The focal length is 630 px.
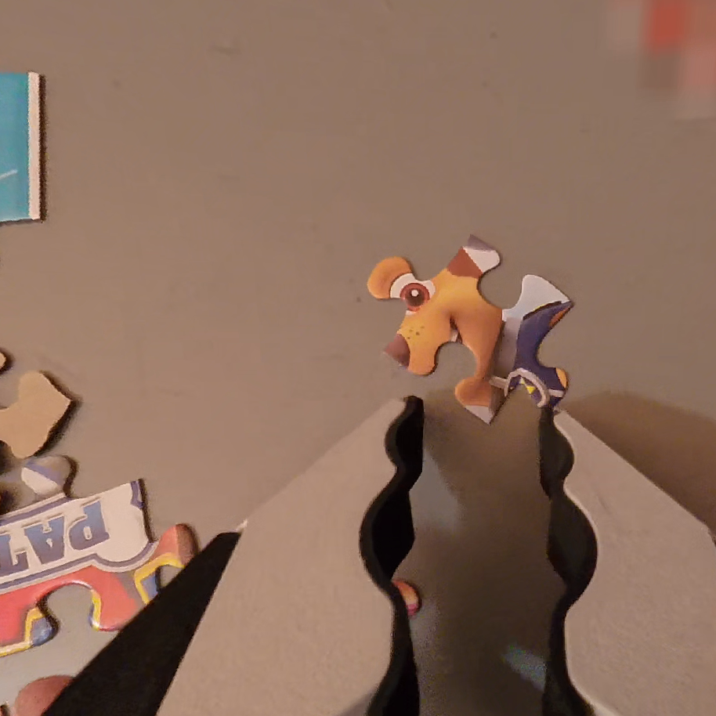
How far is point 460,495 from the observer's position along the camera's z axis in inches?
5.88

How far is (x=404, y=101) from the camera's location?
0.182 meters

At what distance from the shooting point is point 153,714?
6.9cm

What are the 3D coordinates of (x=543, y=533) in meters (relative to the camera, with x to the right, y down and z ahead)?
(0.046, 0.044, 0.144)

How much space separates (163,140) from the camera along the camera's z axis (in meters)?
0.186

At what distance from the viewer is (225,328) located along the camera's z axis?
170mm

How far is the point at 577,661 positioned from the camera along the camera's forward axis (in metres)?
0.066

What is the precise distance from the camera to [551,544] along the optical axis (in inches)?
4.22

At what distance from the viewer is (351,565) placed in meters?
0.087

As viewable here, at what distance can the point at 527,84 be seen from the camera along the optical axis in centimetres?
17.9
